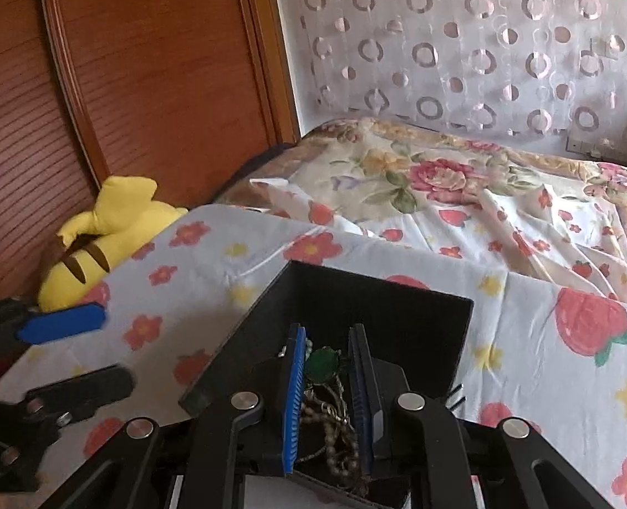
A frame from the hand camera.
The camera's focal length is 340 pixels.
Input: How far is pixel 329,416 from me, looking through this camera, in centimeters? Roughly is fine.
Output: It's about 19 centimeters away.
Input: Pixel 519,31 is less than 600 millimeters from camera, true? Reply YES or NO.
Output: NO
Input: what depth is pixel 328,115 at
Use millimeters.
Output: Around 2169 millimeters.
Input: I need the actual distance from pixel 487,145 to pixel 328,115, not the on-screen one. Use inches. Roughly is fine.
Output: 51 inches
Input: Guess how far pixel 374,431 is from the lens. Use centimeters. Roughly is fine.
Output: About 7 centimeters from the camera.
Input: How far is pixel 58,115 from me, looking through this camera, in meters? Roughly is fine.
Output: Maybe 0.61 meters.
